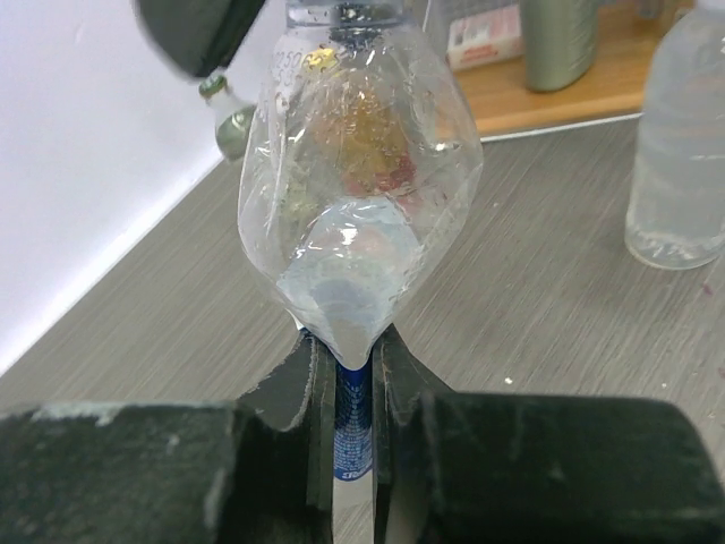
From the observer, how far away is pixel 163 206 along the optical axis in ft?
2.08

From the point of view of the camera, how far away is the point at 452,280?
38.7cm

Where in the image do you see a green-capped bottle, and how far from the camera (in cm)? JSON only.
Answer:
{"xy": [223, 110], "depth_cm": 41.0}

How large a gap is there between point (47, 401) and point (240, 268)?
0.856 feet

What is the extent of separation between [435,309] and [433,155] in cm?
28.1

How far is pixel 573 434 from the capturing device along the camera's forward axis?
33mm

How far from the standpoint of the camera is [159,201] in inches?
25.30

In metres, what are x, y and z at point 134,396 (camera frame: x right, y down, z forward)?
(-0.232, 0.123, 0.446)

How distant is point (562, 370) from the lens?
31.1 cm

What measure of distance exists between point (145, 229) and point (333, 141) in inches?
23.63

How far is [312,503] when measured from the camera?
0.07 meters

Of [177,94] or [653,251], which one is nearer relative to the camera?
[653,251]

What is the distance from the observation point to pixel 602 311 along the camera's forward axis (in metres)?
0.33

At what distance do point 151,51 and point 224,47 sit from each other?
1.988 feet

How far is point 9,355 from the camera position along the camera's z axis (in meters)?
0.57

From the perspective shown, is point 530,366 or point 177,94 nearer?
point 530,366

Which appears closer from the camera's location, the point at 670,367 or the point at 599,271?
the point at 670,367

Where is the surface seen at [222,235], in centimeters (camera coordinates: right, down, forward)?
(-17.3, -4.8, 54.5)
